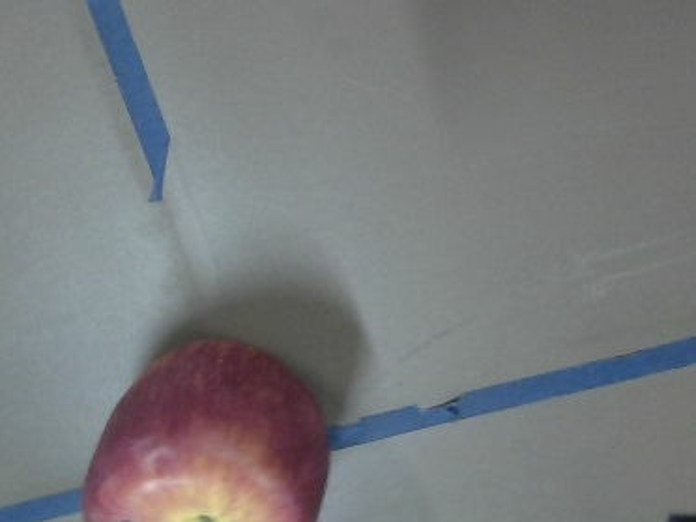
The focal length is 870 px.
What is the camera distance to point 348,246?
28.3 centimetres

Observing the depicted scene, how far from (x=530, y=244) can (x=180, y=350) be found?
0.118 meters

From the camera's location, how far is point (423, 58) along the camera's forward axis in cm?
26.1

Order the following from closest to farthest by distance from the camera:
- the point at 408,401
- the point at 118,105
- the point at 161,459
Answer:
the point at 161,459, the point at 118,105, the point at 408,401

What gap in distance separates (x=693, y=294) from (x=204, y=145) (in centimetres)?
16.3

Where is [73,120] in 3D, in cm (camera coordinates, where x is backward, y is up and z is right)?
(-27.4, 4.5, -8.7)

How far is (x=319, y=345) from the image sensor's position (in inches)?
11.66

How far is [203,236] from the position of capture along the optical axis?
11.22 inches

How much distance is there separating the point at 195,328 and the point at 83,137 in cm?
7.4

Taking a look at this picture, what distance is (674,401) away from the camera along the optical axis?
0.296m

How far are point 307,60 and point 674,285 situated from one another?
0.137 metres

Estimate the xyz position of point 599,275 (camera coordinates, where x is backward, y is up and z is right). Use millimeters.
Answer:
(-282, -5, 81)

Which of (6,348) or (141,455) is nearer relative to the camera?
(141,455)

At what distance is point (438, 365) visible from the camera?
296 mm

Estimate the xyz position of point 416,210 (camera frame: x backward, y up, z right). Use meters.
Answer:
(-0.278, 0.016, 0.022)

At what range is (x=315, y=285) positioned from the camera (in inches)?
11.38

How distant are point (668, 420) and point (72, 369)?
0.674 ft

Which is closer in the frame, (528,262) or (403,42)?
(403,42)

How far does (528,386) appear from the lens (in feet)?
0.973

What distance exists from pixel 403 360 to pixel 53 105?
141mm

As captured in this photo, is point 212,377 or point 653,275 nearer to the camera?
point 212,377

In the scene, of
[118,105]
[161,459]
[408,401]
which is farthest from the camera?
[408,401]

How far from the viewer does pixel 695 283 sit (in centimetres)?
28.1
